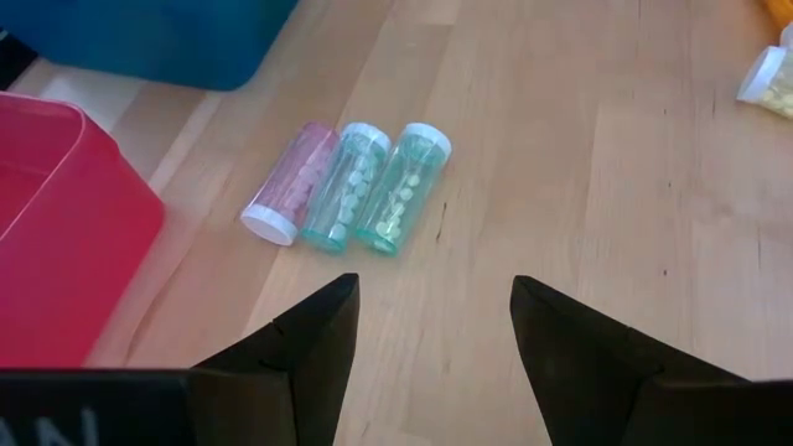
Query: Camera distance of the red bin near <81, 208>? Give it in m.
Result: 0.164 meters.
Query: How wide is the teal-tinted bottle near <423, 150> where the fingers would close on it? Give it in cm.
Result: 2.5 centimeters.
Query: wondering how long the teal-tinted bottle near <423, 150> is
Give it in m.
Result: 0.065 meters.
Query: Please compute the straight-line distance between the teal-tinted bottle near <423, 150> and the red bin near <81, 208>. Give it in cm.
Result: 15.0 centimeters.
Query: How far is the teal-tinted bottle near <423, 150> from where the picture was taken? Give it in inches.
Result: 7.7 inches.
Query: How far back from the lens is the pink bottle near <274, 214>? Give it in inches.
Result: 7.3 inches.
